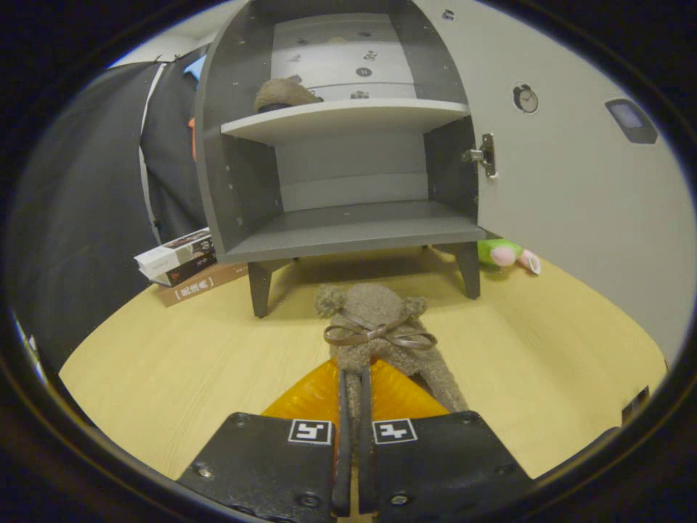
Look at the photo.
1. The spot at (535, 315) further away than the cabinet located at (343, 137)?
No
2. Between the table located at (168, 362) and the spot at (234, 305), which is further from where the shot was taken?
The spot at (234, 305)
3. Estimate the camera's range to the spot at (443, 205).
~422 millimeters
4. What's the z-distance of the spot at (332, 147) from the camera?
~468 millimeters
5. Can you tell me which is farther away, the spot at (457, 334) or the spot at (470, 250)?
The spot at (470, 250)
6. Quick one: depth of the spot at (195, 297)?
~411 millimeters
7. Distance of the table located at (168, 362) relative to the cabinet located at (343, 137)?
~587 millimeters
